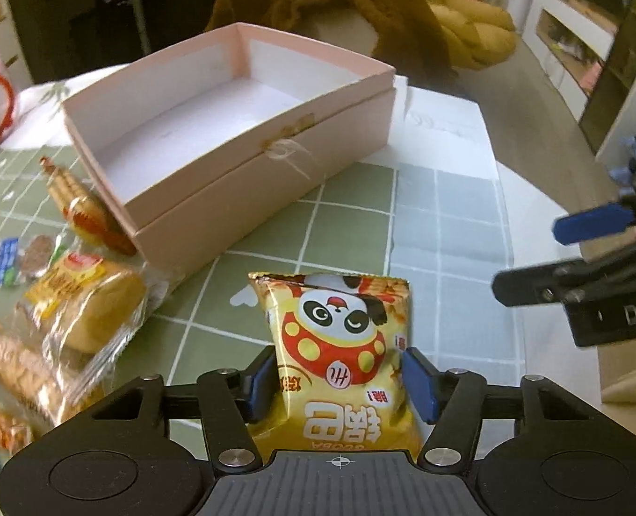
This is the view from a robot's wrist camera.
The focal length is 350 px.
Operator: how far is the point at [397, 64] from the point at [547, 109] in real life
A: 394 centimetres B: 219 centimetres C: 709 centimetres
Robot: B
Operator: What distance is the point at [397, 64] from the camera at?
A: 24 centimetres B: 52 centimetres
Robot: B
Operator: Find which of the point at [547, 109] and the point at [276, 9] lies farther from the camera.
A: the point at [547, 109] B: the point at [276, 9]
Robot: A
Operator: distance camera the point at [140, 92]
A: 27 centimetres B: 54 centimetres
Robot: A
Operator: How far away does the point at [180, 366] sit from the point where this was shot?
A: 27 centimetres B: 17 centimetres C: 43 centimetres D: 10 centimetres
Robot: B
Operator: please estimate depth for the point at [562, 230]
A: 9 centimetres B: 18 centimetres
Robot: B
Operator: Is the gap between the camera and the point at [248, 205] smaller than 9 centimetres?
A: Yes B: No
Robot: B
